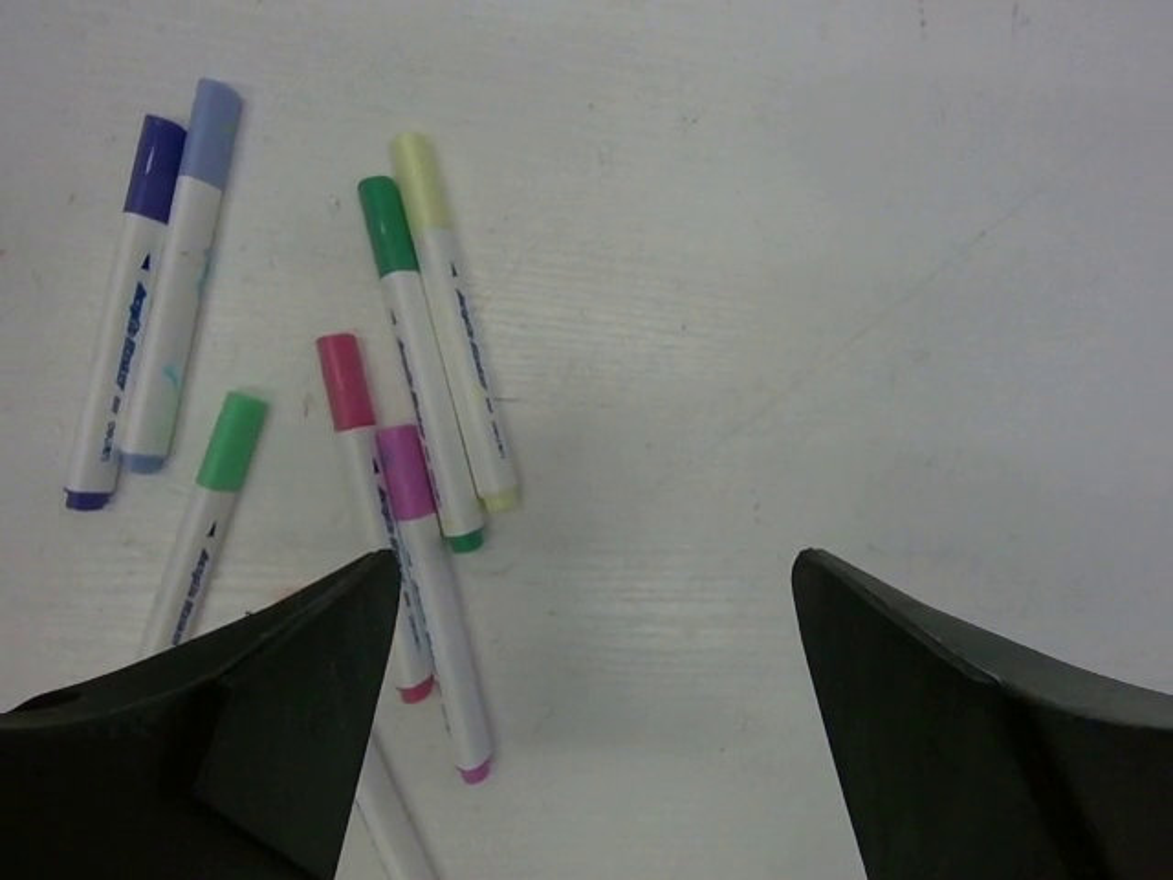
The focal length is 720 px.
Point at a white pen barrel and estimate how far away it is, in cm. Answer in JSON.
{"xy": [209, 508], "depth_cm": 22.6}
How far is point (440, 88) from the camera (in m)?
0.232
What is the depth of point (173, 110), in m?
0.222
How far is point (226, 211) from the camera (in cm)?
22.6
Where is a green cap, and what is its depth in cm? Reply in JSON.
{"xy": [242, 413], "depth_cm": 22.5}
